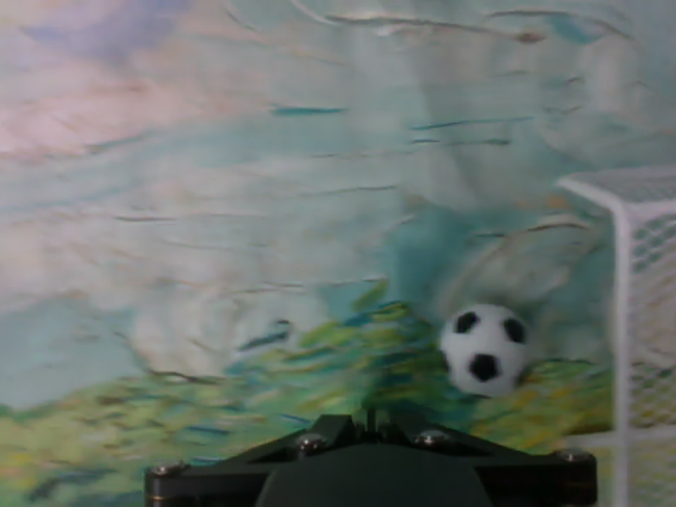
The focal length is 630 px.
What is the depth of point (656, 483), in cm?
26.1
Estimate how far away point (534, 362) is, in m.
0.255
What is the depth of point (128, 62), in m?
0.225
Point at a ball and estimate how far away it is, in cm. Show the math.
Position in the image: (483, 349)
Edges: (483, 304), (483, 395)
Apparent size = 395 - 304 = 91 px
Real size ≈ 3.2 cm
Distance = focal length × real size / apparent size = 630 × 3.2 / 91 = 22.2 cm
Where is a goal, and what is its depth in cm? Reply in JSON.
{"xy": [661, 304], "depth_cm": 25.2}
